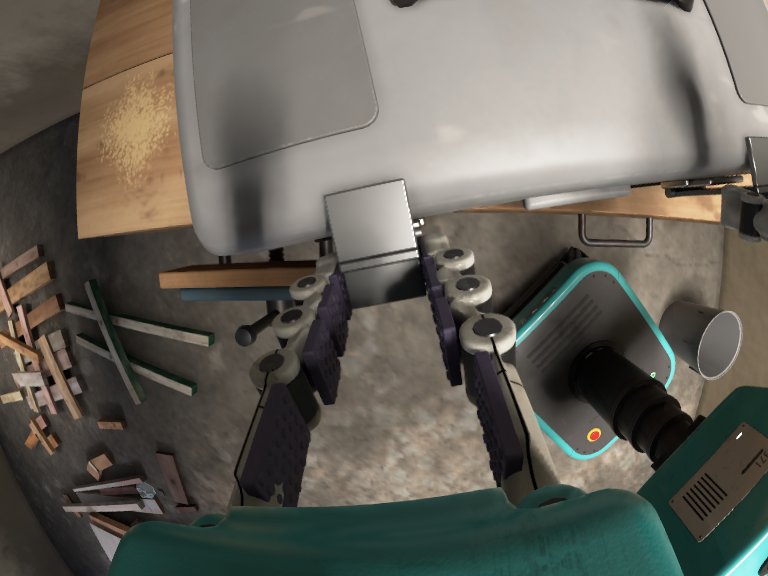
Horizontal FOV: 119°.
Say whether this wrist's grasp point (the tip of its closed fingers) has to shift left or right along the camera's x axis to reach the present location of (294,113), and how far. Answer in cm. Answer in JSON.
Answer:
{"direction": "left", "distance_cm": 3.7}

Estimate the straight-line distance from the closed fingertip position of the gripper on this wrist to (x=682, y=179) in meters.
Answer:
0.20

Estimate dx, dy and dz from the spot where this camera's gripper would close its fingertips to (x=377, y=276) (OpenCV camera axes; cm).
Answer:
(-0.3, -0.4, -0.2)

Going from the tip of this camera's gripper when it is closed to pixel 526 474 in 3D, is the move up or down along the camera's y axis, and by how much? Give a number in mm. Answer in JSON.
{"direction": "down", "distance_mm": 36}

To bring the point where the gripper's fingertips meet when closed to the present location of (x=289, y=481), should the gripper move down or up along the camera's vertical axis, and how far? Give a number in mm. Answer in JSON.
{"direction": "down", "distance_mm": 48}

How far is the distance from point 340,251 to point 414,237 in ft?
0.10

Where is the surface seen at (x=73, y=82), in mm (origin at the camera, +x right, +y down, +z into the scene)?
(-1144, -757, 860)

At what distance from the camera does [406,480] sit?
1293mm

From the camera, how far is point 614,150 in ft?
0.43

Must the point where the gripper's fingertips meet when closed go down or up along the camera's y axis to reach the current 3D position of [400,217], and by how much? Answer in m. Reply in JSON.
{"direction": "up", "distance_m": 0.026}

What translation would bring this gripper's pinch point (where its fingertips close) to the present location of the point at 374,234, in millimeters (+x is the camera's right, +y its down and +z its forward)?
(-4, -20, -10)

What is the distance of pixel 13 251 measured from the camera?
128.5 centimetres

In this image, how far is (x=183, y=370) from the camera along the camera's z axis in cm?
128.4

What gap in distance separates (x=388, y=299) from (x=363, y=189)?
0.04m

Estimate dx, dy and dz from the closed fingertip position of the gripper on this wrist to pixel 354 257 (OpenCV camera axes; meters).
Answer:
(-0.012, -0.011, -0.007)

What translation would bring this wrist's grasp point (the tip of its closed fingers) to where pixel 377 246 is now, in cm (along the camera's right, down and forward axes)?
(-0.3, -1.5, -0.9)

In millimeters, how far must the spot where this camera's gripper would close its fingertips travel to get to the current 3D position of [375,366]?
1099

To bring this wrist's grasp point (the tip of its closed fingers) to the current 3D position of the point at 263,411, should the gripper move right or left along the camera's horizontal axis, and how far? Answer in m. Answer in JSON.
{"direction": "left", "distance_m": 0.030}

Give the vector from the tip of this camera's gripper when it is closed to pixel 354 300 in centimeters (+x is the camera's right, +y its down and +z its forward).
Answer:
(-1.3, 0.6, 0.1)

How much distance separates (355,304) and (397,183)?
52mm
